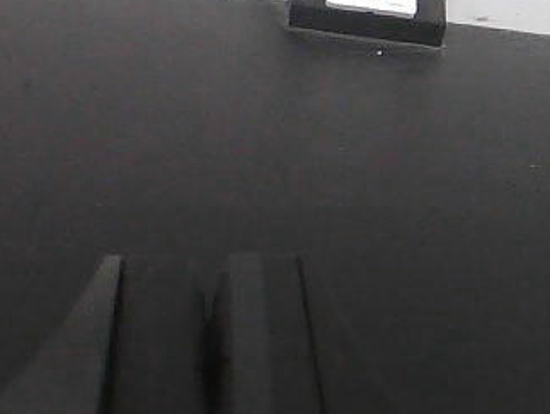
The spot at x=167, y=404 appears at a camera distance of 9.0 cm.
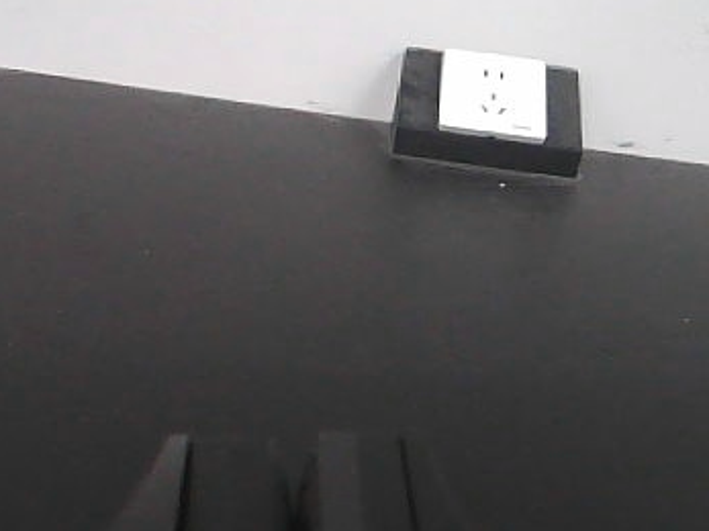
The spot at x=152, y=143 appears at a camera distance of 75.1 cm.
